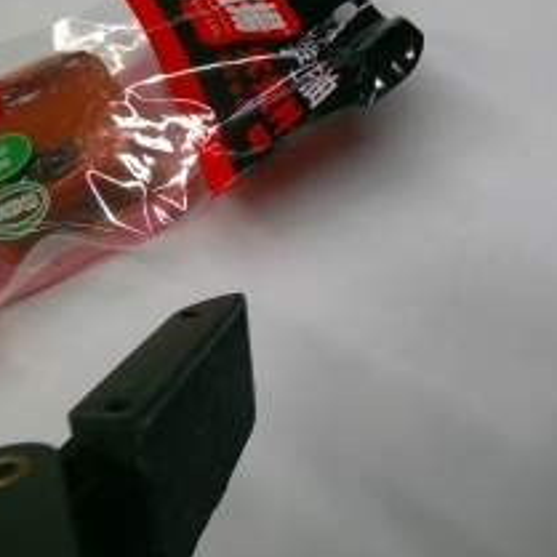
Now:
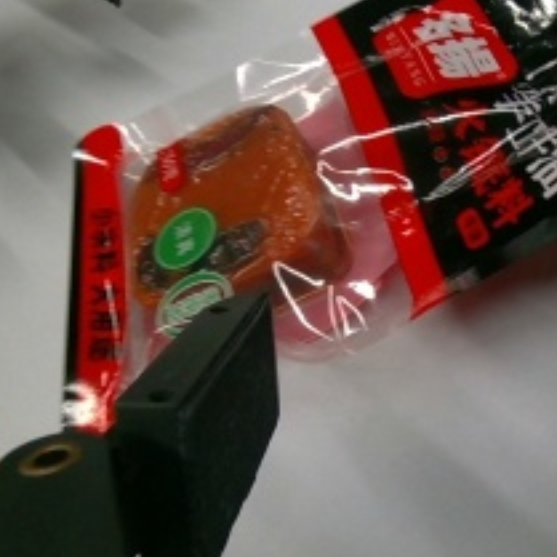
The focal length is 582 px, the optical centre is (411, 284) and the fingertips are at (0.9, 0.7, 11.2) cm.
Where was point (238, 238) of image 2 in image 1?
[53, 155]
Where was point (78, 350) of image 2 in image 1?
out of view
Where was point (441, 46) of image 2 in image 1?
[237, 8]
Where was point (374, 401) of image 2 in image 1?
[180, 280]
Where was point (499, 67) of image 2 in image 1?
[285, 25]
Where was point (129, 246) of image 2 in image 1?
out of view
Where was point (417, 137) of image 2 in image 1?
[215, 75]
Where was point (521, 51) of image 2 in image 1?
[304, 14]
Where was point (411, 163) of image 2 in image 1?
[210, 95]
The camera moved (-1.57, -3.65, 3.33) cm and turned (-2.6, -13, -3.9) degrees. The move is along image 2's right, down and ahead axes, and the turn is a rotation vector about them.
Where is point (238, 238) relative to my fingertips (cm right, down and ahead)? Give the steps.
In image 1: (53, 155)
Lens distortion: small
Without the rotation = (53, 155) rotated by (2.6, 13, 3.9) degrees = (221, 124)
Disparity in y = 124 - 238 = -114 px
Pixels from centre = 124 - 284 = -160 px
Depth = (focal length * move down - pixels from centre * move ahead) / disparity = (582 * (-3.65) - (-160) * 3.33) / (-114) = (-2124.3 - (-532.8)) / (-114) = -1591.5 / (-114) = 14.0 cm
Right of the camera = (x - centre x) * depth / focal length = (238 - 411) * 14.0 / 582 = -4.2 cm
Down from the camera = (y - centre y) * depth / focal length = (238 - 284) * 14.0 / 582 = -1.1 cm
From the fingertips = (right, down, depth) - fingertips = (-4.2, -1.1, 14.0) - (0.9, 0.7, 11.2) = (-5.1, -1.8, 2.8) cm
Is that point where the fingertips would close? no
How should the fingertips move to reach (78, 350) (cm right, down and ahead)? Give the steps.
In image 1: out of view, so can't triangulate
Depth ≈ 14.6 cm
Right of the camera = (x - centre x) * depth / focal length = (78 - 411) * 14.6 / 582 = -8.4 cm
Down from the camera = (y - centre y) * depth / focal length = (350 - 284) * 14.6 / 582 = 1.7 cm
From the fingertips = (right, down, depth) - fingertips = (-8.4, 1.7, 14.6) - (0.9, 0.7, 11.2) = (-9.3, 1.0, 3.4) cm
Is that point where the fingertips would close? no
